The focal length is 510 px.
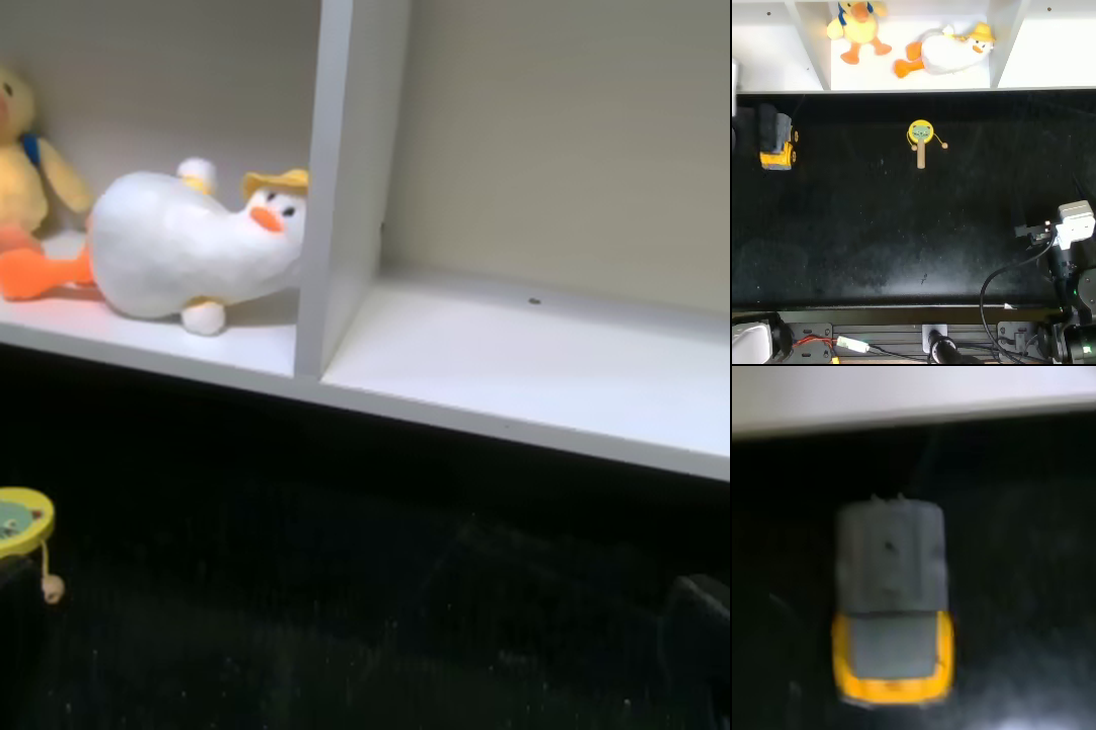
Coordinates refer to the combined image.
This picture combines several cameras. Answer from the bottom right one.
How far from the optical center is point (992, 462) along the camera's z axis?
0.303m

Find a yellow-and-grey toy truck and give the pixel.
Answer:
(893,621)

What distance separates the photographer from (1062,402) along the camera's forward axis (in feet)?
0.674

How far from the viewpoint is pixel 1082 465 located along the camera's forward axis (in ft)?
1.004

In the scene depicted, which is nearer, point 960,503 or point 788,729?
point 788,729

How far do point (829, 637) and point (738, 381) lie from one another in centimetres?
14.7

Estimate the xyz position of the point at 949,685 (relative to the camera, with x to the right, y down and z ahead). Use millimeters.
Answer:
(19, 74, 283)

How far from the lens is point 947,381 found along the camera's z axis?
202mm

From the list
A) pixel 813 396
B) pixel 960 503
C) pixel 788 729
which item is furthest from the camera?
pixel 960 503

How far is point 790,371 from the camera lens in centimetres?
19.8

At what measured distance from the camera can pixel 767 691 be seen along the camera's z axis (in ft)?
0.908

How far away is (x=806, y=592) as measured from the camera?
28.5cm

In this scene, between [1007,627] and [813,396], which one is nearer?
[813,396]

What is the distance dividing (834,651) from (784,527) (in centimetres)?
7.6

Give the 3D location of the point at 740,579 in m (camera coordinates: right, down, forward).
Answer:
(-0.100, 0.018, 0.284)

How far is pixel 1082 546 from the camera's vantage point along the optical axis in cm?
30.0

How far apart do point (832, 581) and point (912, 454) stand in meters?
0.088

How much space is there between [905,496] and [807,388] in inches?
4.35
